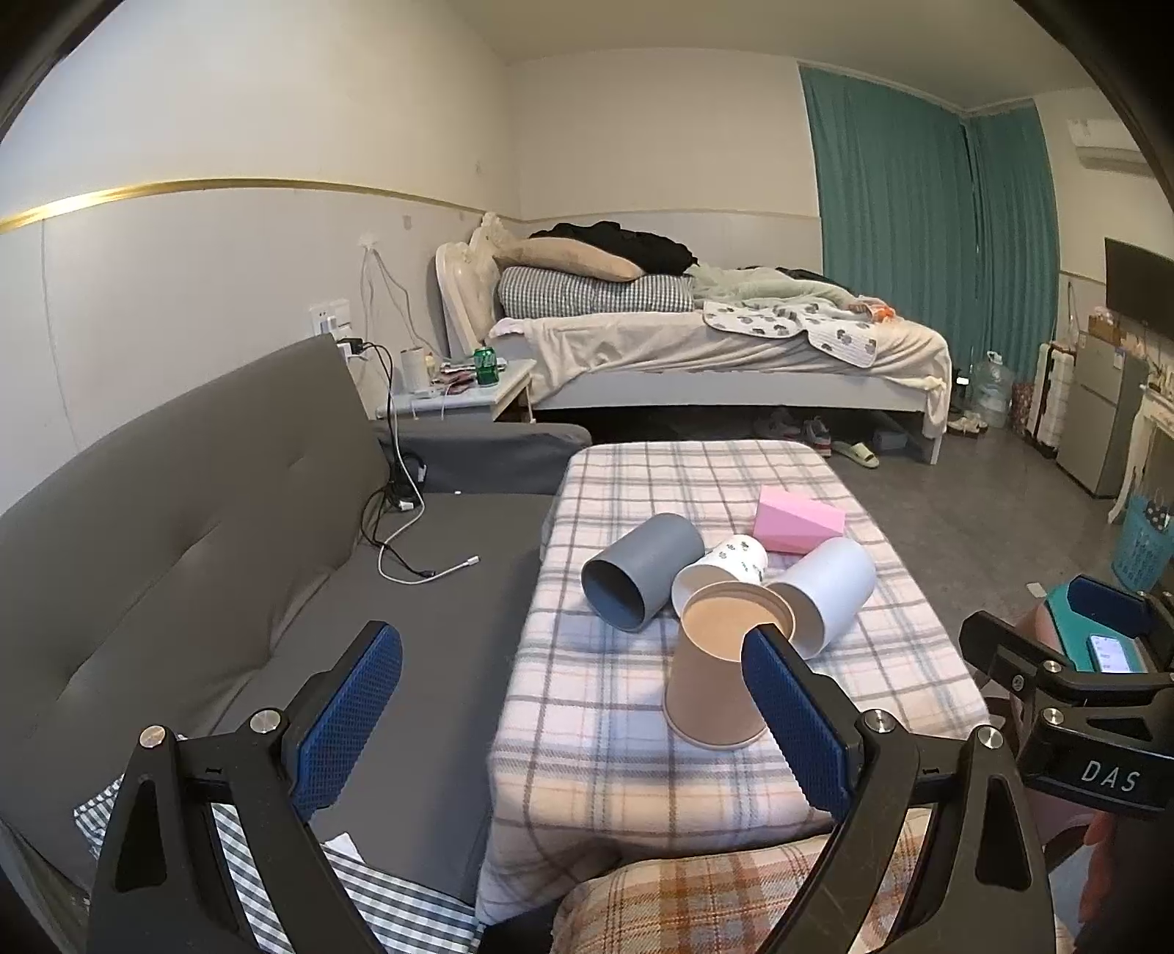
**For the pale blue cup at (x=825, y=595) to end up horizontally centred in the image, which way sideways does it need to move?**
left

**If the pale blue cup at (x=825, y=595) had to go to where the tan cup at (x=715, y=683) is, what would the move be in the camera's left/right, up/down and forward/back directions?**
left 11 cm / down 4 cm / back 5 cm

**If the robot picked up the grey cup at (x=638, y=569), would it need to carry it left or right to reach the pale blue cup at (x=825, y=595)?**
right

